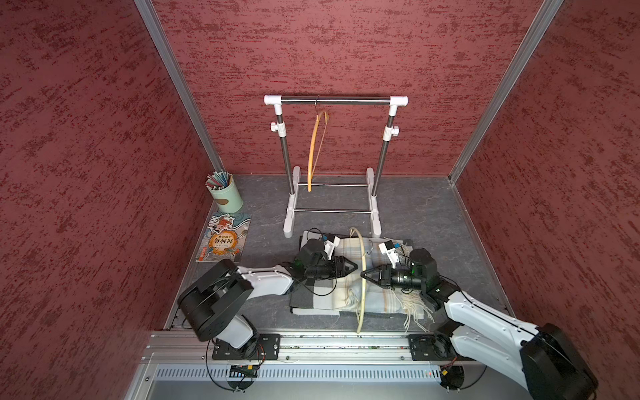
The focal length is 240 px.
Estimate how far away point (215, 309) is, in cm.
44.3
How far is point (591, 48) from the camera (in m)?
0.618
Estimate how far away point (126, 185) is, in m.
0.670
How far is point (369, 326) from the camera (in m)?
0.797
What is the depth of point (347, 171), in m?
1.259
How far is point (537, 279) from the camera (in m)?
0.776
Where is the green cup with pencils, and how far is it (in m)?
(221, 183), 1.039 m
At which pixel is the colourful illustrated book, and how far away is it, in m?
(224, 240), 0.984 m
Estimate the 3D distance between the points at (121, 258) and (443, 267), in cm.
105.1
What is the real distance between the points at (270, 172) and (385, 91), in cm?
67.5
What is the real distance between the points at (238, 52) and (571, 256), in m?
1.188
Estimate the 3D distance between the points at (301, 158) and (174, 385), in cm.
123.4
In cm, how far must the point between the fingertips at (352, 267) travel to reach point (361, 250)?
7.1
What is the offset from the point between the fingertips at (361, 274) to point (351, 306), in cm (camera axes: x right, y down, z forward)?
-3.1, 10.8, 0.7
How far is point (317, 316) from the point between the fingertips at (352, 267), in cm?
20.0
